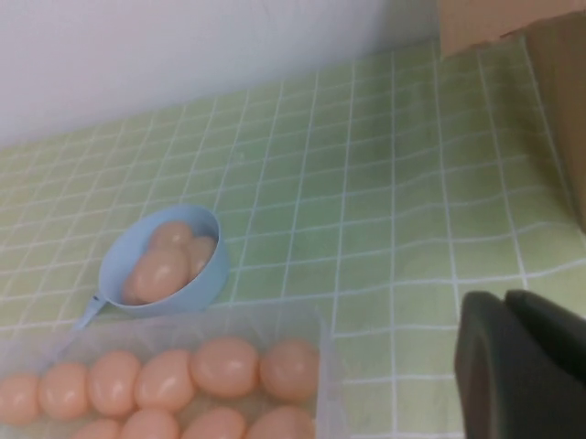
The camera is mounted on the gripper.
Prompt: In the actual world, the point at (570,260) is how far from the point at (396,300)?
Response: Roughly 126 mm in a straight line.

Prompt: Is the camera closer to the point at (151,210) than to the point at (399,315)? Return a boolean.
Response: False

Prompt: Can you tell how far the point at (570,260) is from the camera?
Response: The point at (570,260) sits about 401 mm away.

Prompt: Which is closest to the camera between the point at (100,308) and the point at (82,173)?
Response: The point at (100,308) is nearer.

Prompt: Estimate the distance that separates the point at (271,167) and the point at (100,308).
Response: It comes to 229 mm.

